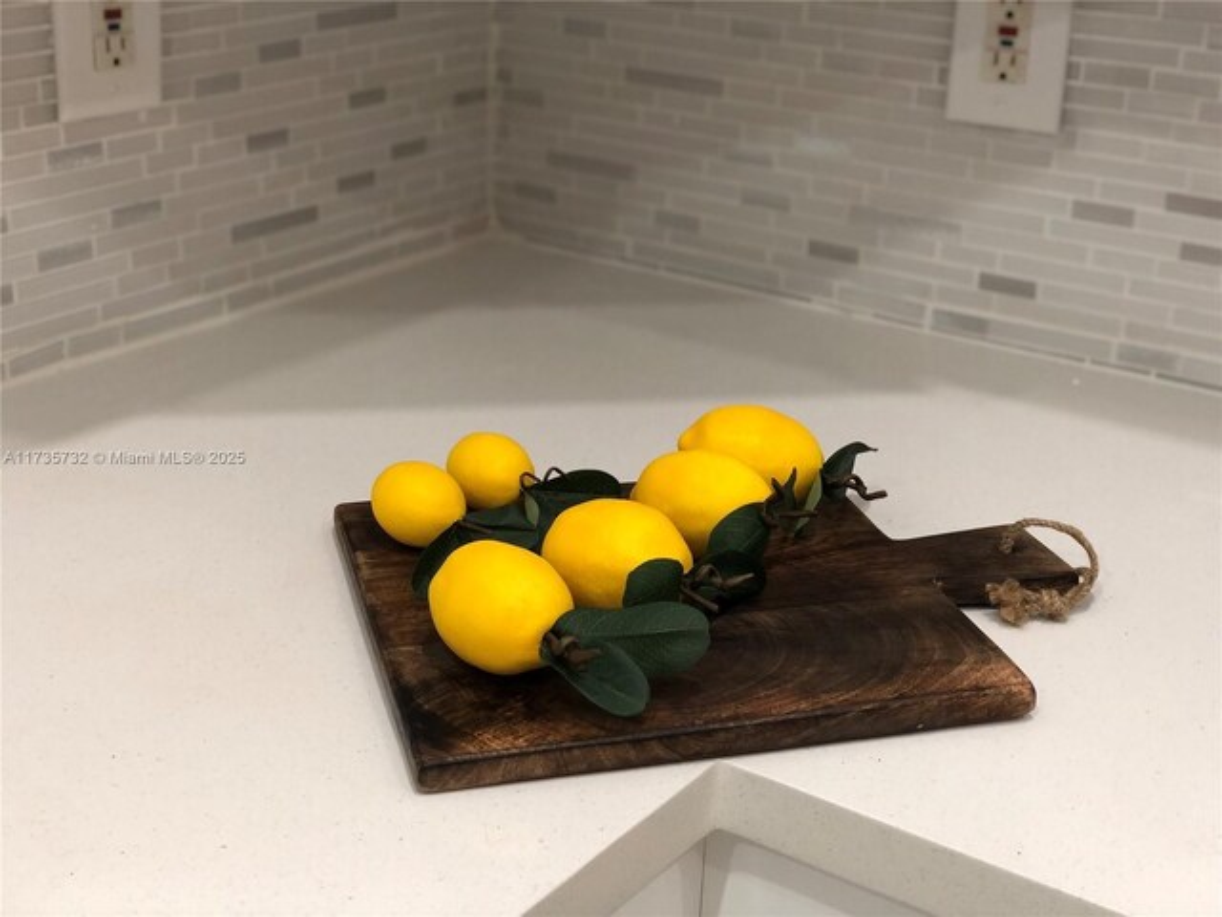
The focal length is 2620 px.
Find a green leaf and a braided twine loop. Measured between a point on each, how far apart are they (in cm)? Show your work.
Green leaf: at (644, 633), depth ≈ 134.7 cm
Braided twine loop: at (1041, 598), depth ≈ 148.1 cm
Difference across the image ≈ 22.7 cm
Depth difference = 148.1 - 134.7 = 13.4 cm
Distance = √(difference across the image² + depth difference²) = √(22.7² + 13.4²) = 26.4 cm
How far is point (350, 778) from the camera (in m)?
1.318
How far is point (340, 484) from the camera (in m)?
1.642
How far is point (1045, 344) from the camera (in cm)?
194.0
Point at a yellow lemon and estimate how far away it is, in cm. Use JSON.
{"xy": [610, 547], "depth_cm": 139.4}
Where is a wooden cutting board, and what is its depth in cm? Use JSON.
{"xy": [755, 667], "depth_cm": 139.3}
